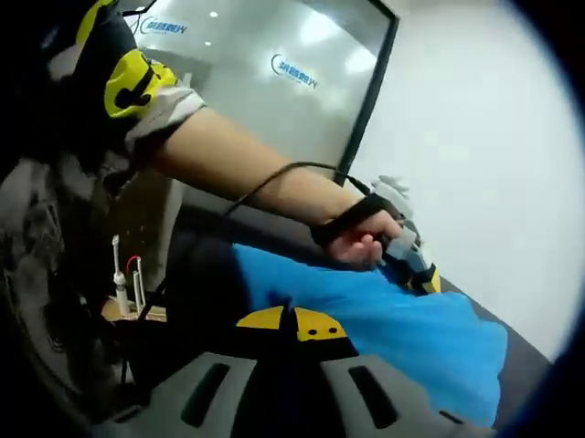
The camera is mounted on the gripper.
In this photo, of the surface at (271, 222) and the surface at (309, 101), the one closer to the camera is the surface at (271, 222).
Judging by eye, the surface at (254, 117) is 71.6 cm from the camera.
From the viewpoint of this photo, the surface at (142, 239) is 73.4 cm away.
The z-distance from the camera to the surface at (380, 71) is 81.4 cm.
The distance from the camera to the surface at (425, 88) is 58.6 cm.
Looking through the camera, the surface at (253, 130) is about 73.9 cm away.
